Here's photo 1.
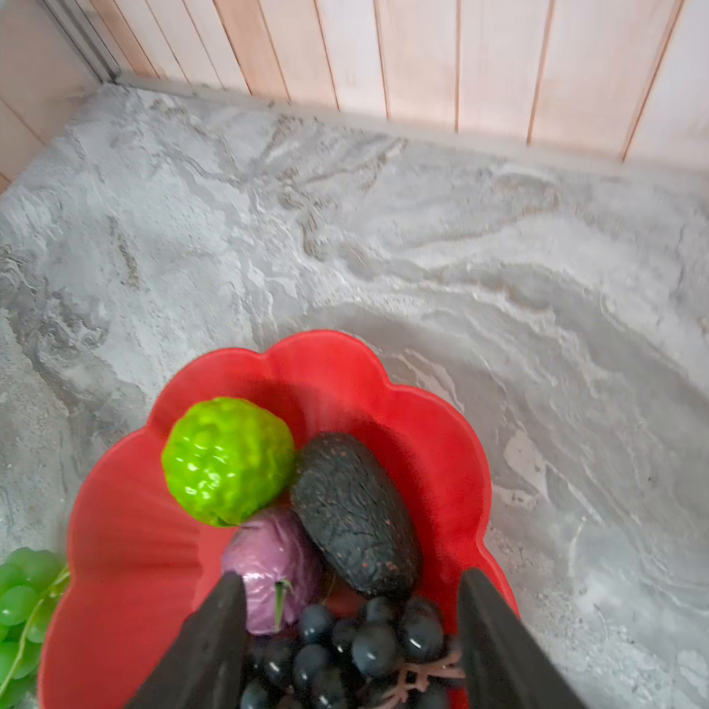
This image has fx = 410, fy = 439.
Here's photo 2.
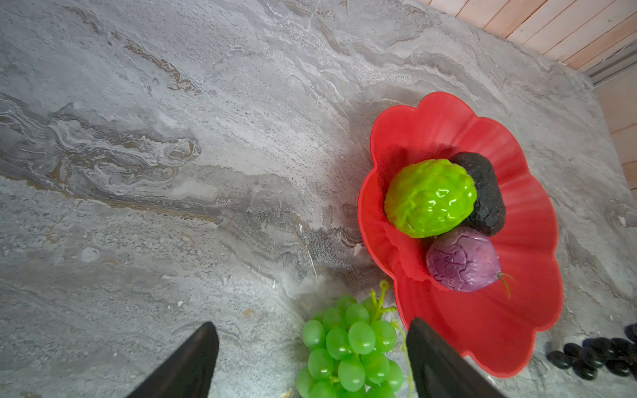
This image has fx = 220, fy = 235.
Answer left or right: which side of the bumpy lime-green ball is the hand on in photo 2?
left

